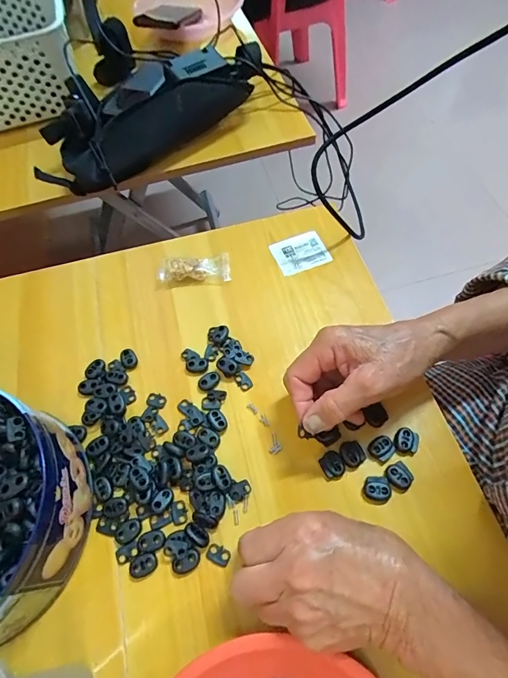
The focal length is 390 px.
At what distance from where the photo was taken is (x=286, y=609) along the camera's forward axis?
24.4 centimetres

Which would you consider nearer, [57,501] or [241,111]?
[57,501]

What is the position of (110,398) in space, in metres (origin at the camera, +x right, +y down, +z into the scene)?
(-0.133, 0.055, 0.364)

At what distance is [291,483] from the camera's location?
1.089 feet

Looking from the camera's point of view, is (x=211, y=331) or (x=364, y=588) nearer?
(x=364, y=588)

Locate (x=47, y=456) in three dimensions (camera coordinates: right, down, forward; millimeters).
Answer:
(-150, 85, 285)

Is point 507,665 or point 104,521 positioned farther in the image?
point 104,521

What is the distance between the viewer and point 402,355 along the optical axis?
28.8 cm

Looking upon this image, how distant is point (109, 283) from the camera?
0.43 meters

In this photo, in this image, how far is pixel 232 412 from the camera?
361 millimetres

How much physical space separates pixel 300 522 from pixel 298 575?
0.099ft

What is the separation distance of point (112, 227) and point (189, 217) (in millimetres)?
325

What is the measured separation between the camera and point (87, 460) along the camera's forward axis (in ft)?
1.13

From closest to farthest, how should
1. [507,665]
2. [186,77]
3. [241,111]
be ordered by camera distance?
[507,665] < [186,77] < [241,111]

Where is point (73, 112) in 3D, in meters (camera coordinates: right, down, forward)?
(-0.227, -0.286, 0.497)

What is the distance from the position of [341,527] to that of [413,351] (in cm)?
13.3

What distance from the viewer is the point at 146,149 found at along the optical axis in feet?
1.71

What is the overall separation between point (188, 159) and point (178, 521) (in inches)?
17.60

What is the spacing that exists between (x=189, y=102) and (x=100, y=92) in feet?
0.69

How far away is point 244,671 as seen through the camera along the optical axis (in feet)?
0.86

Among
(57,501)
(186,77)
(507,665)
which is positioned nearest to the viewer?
(507,665)

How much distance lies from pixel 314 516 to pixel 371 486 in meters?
0.08

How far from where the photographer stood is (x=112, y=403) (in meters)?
0.36
